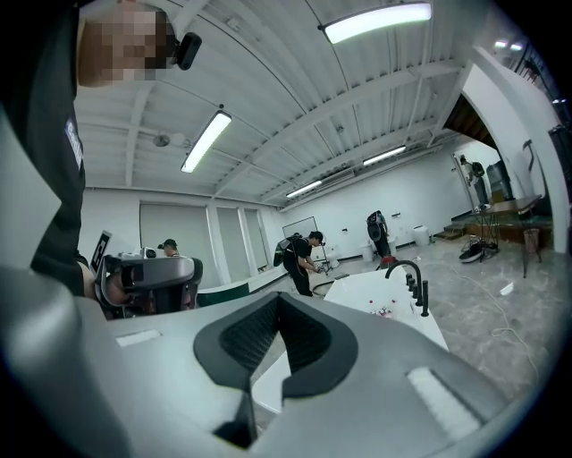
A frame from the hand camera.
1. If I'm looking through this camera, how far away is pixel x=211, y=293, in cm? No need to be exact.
Somewhere near 216cm.
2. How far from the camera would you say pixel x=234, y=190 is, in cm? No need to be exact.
Roughly 378cm from the viewpoint.
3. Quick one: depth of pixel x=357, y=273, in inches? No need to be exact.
122in or so.
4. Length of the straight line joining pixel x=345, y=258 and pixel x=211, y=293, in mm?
Close to 4362mm.
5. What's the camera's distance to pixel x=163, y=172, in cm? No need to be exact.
Approximately 200cm.
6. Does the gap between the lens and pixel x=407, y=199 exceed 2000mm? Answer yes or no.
yes
